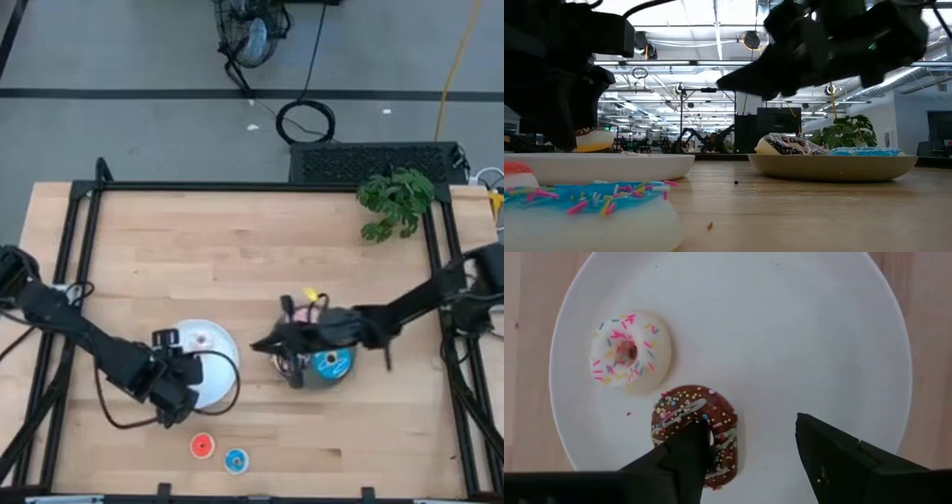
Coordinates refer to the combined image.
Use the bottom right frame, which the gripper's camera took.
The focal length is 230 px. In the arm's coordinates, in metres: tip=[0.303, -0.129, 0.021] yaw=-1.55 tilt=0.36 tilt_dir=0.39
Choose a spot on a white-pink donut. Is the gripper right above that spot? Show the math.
White-pink donut: at (630, 351)
Spot straight below the gripper: (752, 411)
Error right in the image ≈ -0.078 m
Error up in the image ≈ 0.038 m
Image right, in the arm's axes = (cos(yaw), sin(yaw)) = (cos(-1.55), sin(-1.55)) = (0.021, -1.000)
Image up, in the arm's axes = (-sin(yaw), cos(yaw)) = (1.000, 0.021)
Move = error right × image right + error up × image up = -0.078 × (0.021, -1.000) + 0.038 × (1.000, 0.021) = (0.036, 0.079) m
New position = tip + move = (0.303, -0.129) + (0.036, 0.079) = (0.339, -0.050) m
Length of the move = √(0.036² + 0.079²) = 0.087 m
Lined up (within 0.02 m)? 0.087 ≥ 0.02, so no
